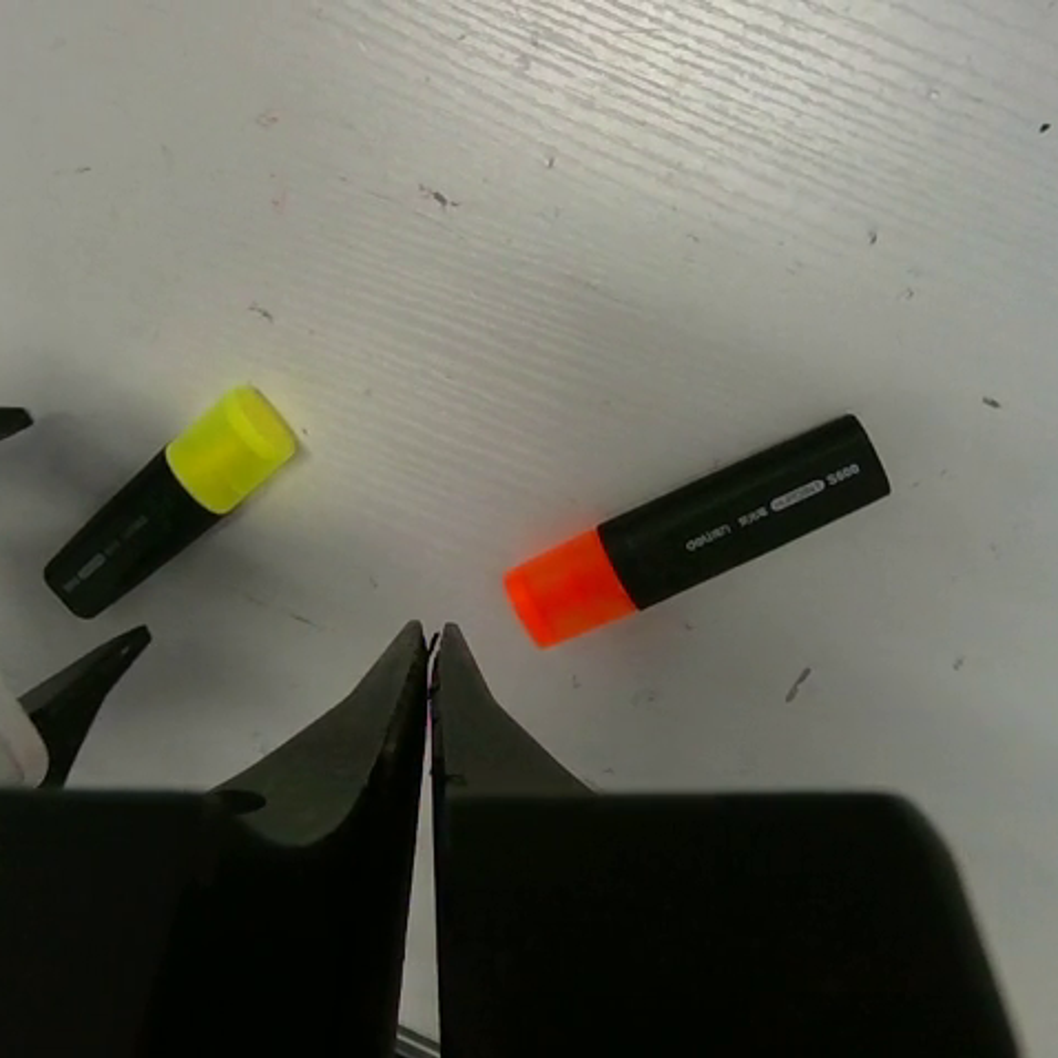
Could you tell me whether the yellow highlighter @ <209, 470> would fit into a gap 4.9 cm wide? Yes
